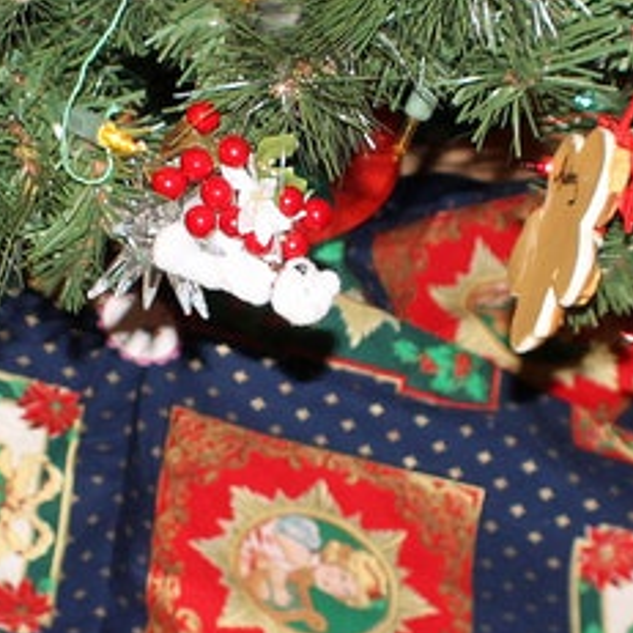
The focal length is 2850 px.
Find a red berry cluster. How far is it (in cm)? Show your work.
Pixel: (223, 193)
Endpoints: (176, 154), (311, 242)
Size in the image = √((311 − 176)² + (242 − 154)²) = 161 px
True size ≈ 5.7 cm
Depth = focal length × true size ÷ size in the image = 2850 × 5.7 ÷ 161 = 100.9 cm
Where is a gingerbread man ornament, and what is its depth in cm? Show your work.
Pixel: (565, 234)
Endpoints: (522, 352), (606, 127)
Size in the image = √((606 − 522)² + (352 − 127)²) = 240 px
True size ≈ 8.7 cm
Depth = focal length × true size ÷ size in the image = 2850 × 8.7 ÷ 240 = 103.3 cm
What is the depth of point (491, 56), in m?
1.040
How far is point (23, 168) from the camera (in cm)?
105.4
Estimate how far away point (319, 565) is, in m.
1.372
